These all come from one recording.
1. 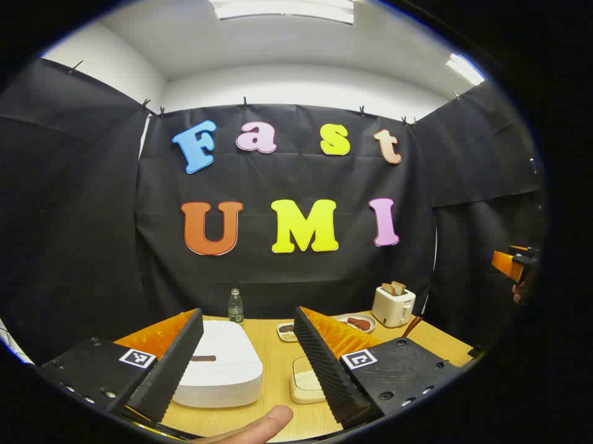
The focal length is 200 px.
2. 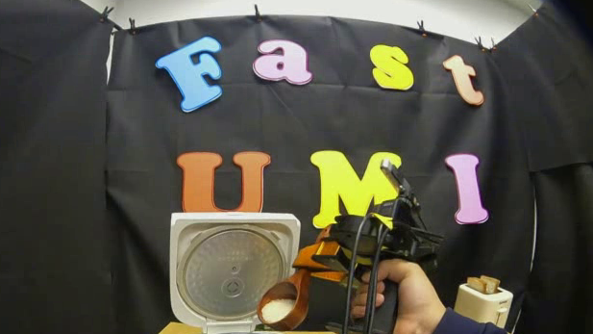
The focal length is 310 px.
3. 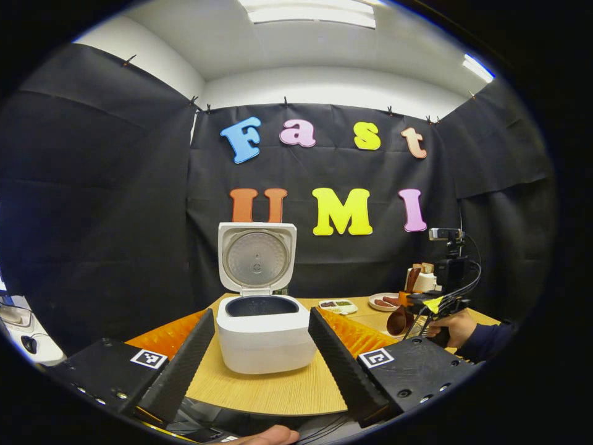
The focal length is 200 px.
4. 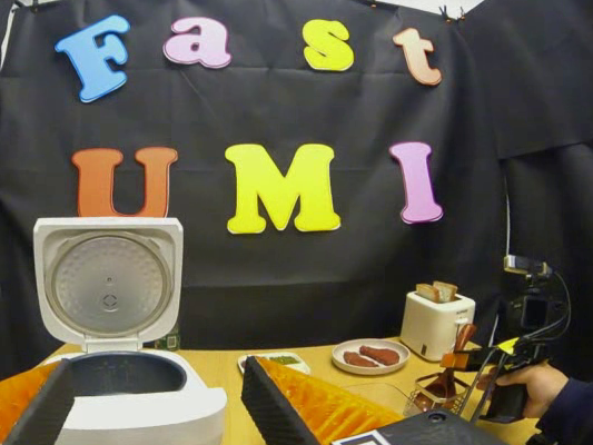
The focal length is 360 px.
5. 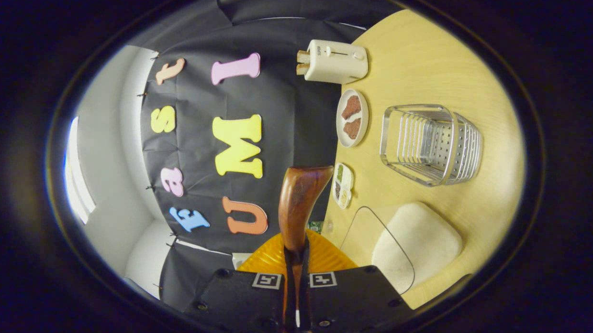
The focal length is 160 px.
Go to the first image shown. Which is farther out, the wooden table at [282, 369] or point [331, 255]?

point [331, 255]

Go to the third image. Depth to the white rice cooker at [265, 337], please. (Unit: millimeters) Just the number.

304

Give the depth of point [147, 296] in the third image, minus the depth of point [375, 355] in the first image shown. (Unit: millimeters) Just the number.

622

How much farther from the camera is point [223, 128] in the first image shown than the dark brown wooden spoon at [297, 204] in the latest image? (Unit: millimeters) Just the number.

904

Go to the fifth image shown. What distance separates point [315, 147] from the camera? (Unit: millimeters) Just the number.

745

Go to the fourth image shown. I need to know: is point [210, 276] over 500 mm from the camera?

yep

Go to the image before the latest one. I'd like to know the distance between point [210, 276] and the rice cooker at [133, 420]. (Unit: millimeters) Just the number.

766

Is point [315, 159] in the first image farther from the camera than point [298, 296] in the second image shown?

yep

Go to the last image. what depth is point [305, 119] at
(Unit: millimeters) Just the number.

705

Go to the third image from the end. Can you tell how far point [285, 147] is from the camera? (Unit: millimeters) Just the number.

1148

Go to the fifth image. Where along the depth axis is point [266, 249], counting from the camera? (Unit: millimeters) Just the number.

91

